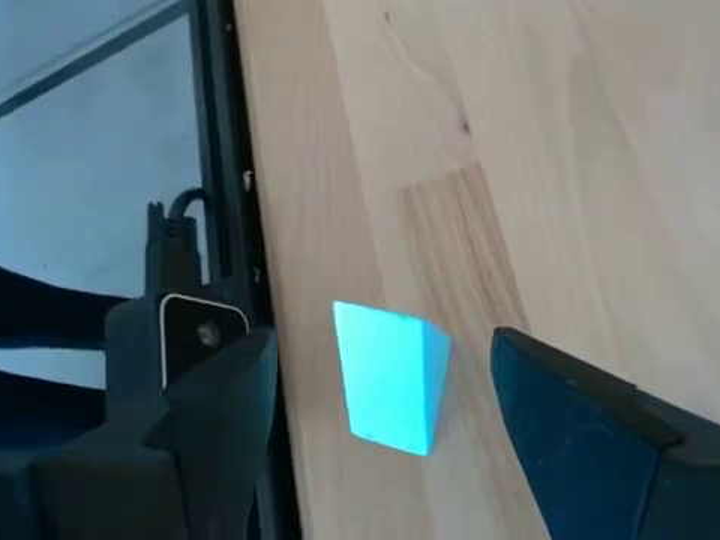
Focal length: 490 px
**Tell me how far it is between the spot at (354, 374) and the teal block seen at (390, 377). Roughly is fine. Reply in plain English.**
They're about 13 mm apart.

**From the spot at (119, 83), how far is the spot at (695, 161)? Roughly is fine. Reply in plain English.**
It comes to 1630 mm.

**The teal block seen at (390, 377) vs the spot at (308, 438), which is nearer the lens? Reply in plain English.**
It's the teal block seen at (390, 377).

